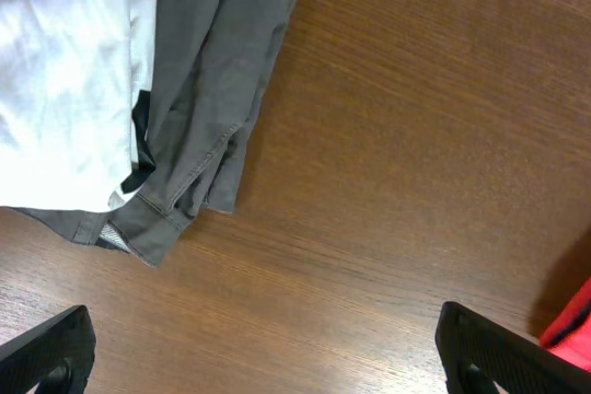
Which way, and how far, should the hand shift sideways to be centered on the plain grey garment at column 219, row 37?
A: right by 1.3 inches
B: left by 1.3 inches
B
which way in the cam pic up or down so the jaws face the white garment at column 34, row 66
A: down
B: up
B
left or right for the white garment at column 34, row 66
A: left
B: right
A
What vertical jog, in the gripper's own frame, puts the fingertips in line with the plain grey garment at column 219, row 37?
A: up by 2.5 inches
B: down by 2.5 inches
A
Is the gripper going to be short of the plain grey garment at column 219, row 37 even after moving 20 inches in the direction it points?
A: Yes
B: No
B
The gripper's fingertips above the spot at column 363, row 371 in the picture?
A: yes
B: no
A
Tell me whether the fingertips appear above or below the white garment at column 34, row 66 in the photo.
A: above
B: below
B
